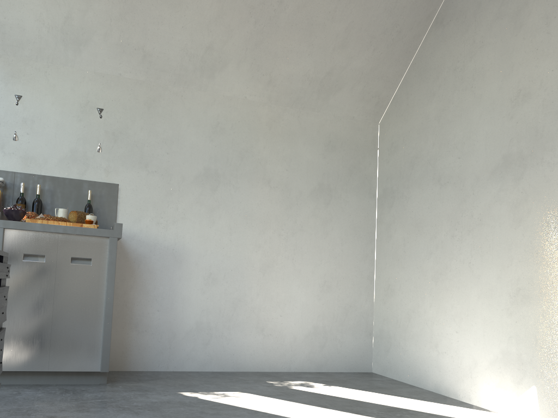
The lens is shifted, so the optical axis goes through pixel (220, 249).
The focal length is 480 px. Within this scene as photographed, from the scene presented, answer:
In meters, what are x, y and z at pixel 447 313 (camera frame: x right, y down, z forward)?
(1.70, 0.48, 3.58)

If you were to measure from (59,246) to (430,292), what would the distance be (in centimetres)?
281

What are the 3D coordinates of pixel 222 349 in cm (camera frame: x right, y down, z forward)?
(1, 84, 400)

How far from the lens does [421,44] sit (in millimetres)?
4076

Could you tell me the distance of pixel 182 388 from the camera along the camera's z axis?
3.27 meters

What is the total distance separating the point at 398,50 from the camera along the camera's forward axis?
4.09m

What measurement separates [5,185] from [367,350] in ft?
11.1

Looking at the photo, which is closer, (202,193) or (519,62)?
(519,62)

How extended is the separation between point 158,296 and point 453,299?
88.7 inches

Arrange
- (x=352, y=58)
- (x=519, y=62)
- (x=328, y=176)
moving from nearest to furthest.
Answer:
(x=519, y=62), (x=352, y=58), (x=328, y=176)

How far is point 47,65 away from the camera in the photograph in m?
3.71

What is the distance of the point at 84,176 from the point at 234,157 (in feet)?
4.16

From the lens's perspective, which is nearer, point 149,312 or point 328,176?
point 149,312

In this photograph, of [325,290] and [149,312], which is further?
[325,290]

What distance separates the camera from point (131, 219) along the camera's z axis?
3.83 meters

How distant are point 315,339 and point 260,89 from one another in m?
2.25

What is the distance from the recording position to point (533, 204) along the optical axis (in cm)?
297

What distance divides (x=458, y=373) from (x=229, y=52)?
9.87ft

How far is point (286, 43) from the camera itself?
3.90m

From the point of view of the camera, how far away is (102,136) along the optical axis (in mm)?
3798

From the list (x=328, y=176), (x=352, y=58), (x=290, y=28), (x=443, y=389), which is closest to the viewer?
(x=443, y=389)

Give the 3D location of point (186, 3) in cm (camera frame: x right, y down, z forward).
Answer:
(-23, -184, 357)

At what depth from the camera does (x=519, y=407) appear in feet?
9.72
